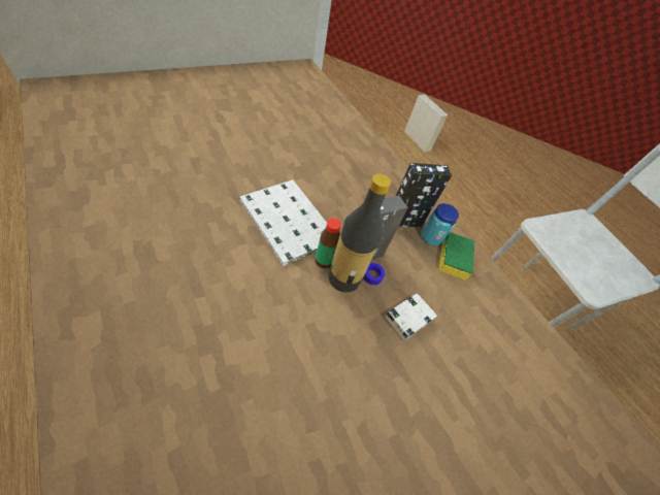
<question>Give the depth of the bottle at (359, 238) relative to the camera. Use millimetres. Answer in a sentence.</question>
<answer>The photo places the bottle at (359, 238) at a depth of 596mm.</answer>
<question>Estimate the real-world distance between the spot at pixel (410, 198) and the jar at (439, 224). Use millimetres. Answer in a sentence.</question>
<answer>The estimated distance from the jar at (439, 224) to the spot at pixel (410, 198) is 94mm.</answer>
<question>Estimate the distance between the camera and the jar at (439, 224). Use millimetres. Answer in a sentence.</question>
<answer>The distance between the lens and the jar at (439, 224) is 807mm.</answer>
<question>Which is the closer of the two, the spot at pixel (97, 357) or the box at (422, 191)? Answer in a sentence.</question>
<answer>In the comparison between the spot at pixel (97, 357) and the box at (422, 191), the closer to the camera is the spot at pixel (97, 357).</answer>
